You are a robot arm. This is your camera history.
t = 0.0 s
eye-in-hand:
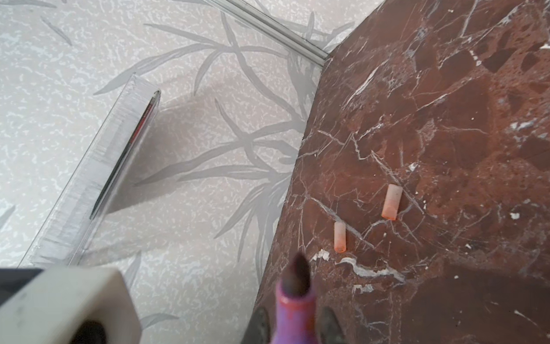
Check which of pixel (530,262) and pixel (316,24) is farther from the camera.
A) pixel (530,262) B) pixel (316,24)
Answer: B)
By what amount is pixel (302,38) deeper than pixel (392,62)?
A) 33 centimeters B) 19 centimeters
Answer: A)
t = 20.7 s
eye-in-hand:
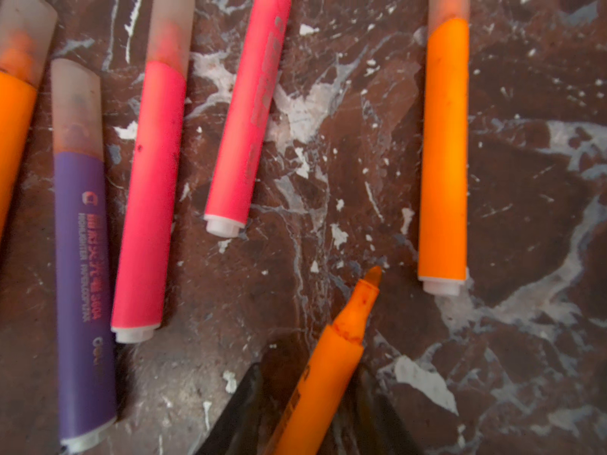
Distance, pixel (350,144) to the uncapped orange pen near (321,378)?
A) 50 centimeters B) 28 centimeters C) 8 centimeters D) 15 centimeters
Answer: C)
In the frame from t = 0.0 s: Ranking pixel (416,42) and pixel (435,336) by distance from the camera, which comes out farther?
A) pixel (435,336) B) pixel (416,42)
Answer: B)
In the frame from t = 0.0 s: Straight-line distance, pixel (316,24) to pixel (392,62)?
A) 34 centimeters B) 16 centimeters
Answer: A)
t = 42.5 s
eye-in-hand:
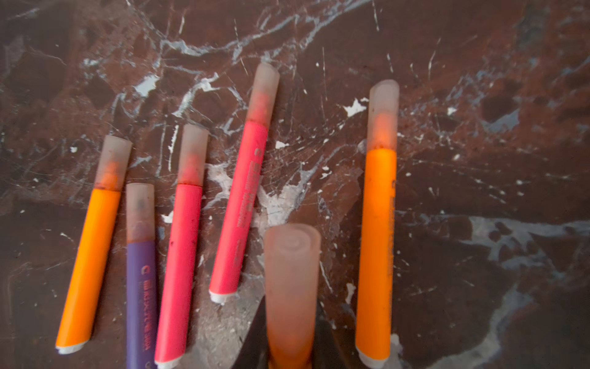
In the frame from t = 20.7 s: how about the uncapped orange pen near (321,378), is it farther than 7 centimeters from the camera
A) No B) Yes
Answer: B)
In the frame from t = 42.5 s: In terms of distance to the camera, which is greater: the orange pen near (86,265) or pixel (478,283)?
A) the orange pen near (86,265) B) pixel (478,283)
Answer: A)
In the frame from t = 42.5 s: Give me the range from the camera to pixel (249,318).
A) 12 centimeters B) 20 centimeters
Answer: A)
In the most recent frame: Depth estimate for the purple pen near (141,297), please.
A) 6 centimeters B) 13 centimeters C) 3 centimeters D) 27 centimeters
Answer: B)
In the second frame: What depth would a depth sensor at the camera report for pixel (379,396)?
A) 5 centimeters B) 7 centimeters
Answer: B)
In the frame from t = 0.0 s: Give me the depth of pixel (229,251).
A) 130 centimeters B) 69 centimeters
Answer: B)
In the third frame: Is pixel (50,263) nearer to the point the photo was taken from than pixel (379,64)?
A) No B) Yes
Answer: A)
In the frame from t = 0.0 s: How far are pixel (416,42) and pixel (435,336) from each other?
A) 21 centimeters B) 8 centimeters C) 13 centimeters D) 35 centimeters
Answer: D)
